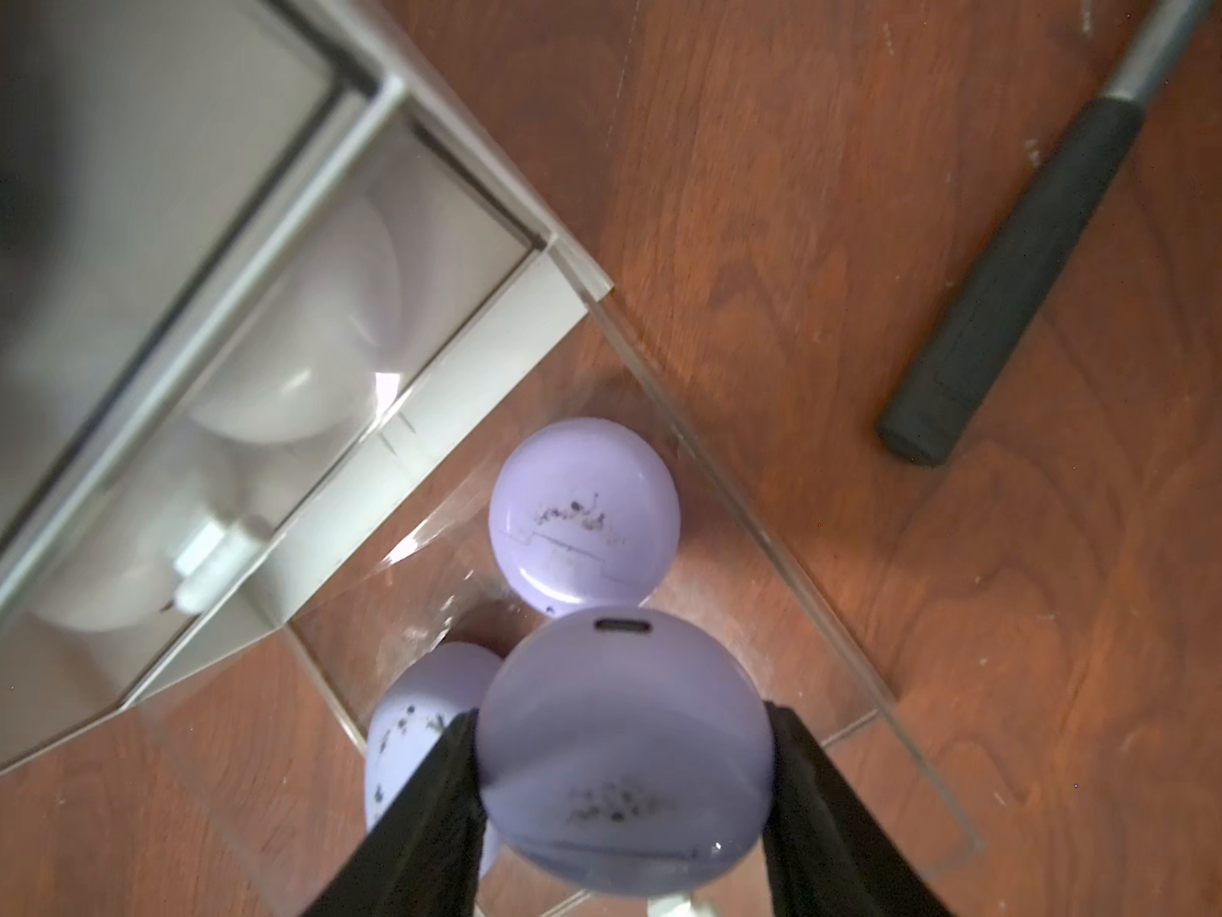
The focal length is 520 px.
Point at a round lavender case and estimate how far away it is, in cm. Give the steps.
Position in the image: (586, 510)
Opposite edges: (490, 528), (678, 501)
Size in pixels = sqrt((678 - 490)^2 + (528 - 501)^2) = 190 px
Actual size: about 4.9 cm
Distance from the camera = focal length * actual size / size in pixels = 520 * 4.9 / 190 = 13.4 cm
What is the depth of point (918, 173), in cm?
12.9
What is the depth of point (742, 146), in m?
0.136
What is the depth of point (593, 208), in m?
0.143
